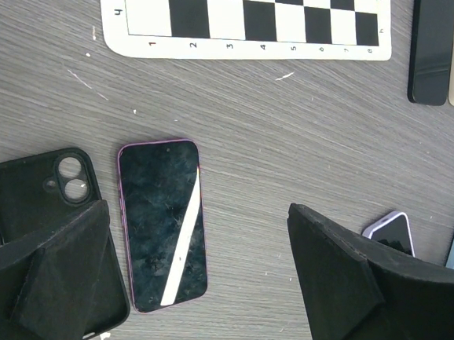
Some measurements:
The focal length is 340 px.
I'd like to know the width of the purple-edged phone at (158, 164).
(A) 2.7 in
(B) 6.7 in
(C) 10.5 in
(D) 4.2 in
A
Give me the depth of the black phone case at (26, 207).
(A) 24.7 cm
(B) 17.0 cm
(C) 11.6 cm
A
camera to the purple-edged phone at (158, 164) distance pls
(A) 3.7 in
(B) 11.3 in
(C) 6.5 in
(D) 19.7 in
B
